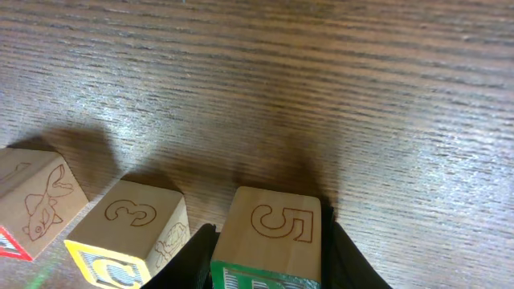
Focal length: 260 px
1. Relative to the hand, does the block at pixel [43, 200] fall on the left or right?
Left.
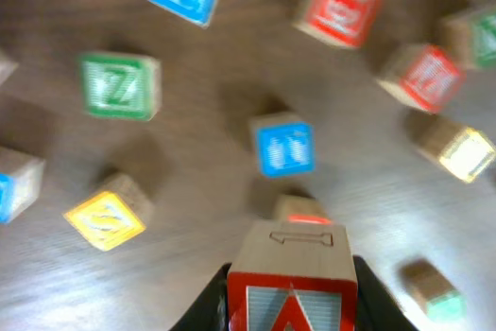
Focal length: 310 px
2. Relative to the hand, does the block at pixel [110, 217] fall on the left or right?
Left.
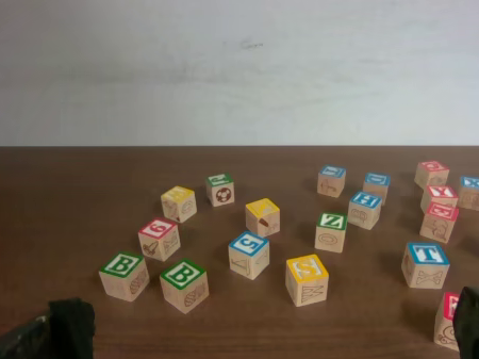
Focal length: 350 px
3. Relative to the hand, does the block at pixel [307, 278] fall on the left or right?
Right.
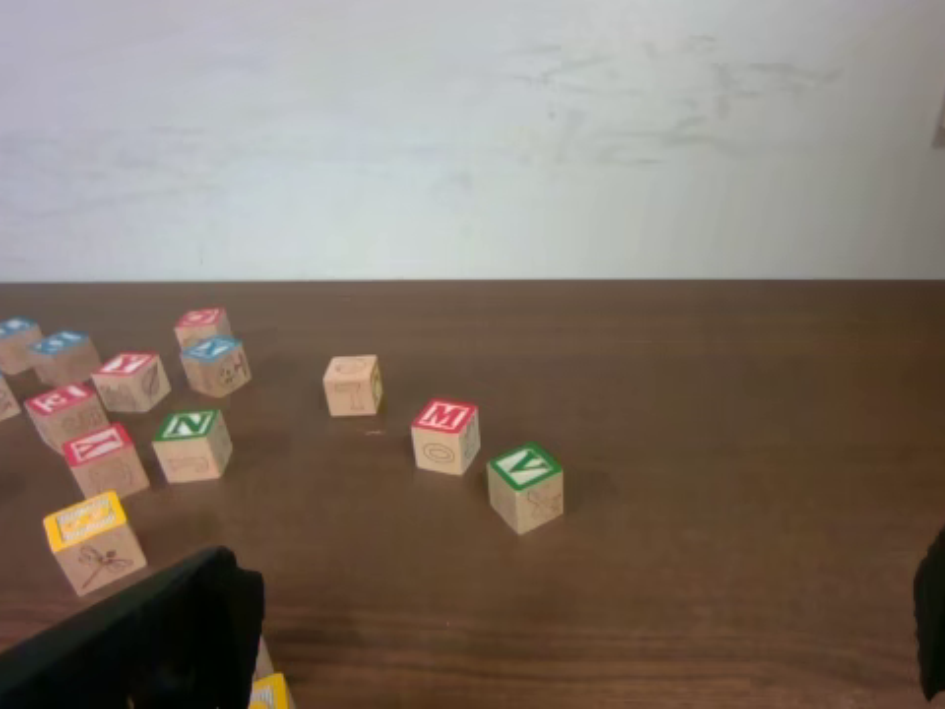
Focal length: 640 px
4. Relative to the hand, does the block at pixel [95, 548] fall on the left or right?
Left.
